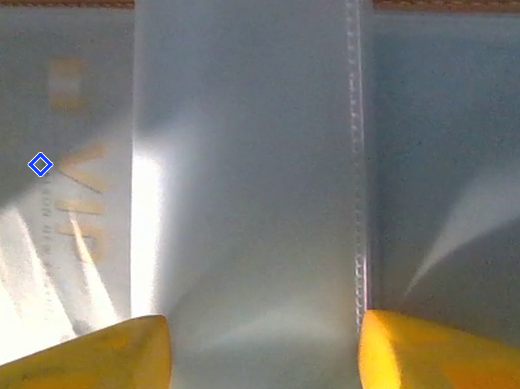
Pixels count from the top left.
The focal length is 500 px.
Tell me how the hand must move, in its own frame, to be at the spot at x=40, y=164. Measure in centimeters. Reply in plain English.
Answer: Along the gripper's own axes, the spot at x=40, y=164 is offset from the fingertips by 5.2 centimetres left, 2.1 centimetres up and 3.3 centimetres forward.
